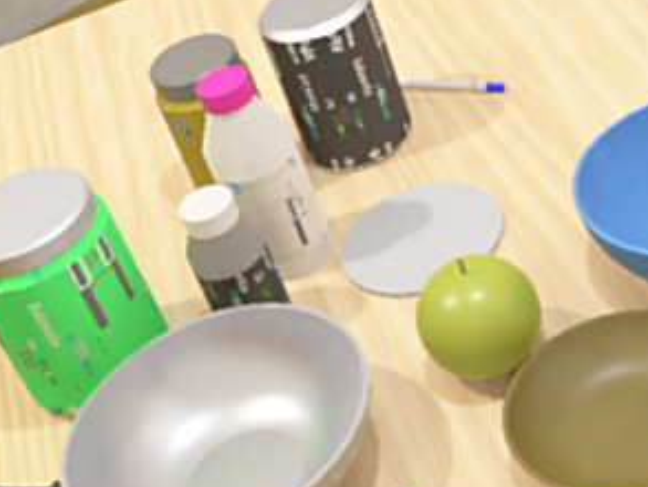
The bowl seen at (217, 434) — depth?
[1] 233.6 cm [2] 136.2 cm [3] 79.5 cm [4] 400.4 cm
3
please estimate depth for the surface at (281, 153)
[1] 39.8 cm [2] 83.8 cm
2
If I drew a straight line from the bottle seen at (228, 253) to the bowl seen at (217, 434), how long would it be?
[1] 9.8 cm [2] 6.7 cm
1
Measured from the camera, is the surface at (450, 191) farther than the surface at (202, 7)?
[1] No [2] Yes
1
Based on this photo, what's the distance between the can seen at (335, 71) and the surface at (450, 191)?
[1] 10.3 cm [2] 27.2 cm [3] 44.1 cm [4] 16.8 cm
1
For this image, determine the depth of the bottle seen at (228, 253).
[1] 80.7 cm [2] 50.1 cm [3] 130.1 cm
1
